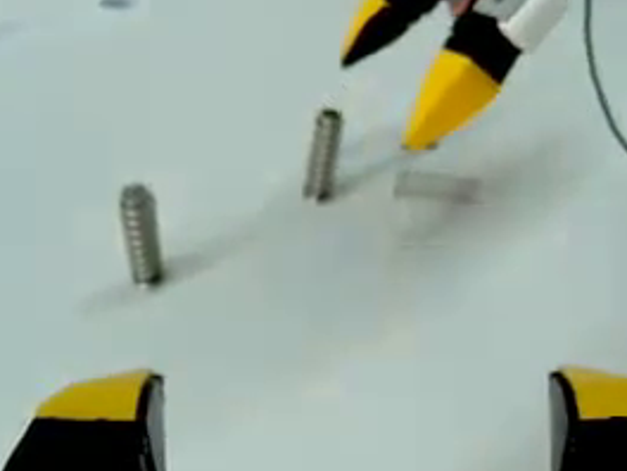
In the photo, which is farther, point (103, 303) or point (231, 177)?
point (231, 177)

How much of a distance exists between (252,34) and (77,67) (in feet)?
0.537

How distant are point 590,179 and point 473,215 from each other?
123mm

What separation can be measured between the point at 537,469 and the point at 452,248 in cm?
13.6

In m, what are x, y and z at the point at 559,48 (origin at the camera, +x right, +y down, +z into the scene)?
(0.294, -0.214, 0.519)

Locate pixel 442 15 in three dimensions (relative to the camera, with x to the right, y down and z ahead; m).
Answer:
(0.151, -0.254, 0.535)

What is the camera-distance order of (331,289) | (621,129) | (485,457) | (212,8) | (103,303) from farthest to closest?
(212,8) > (621,129) > (331,289) > (103,303) > (485,457)

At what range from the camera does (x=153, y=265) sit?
0.232 m

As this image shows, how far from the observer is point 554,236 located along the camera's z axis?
299mm

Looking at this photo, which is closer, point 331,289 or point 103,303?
point 103,303

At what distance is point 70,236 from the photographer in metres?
0.253

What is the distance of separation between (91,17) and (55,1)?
0.071 m

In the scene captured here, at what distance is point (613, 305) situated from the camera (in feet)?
0.865

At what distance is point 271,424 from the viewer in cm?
20.4

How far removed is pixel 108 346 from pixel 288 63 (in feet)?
0.927

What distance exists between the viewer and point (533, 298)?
0.866ft

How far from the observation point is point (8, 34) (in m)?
0.386

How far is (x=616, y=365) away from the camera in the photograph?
0.235 metres

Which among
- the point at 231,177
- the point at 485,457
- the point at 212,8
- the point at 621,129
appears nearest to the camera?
the point at 485,457

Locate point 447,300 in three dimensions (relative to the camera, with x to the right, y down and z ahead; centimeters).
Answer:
(7.0, 3.6, 25.8)

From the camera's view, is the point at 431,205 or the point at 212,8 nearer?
the point at 431,205

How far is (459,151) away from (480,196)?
0.047 meters

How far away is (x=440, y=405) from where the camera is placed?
21.6cm
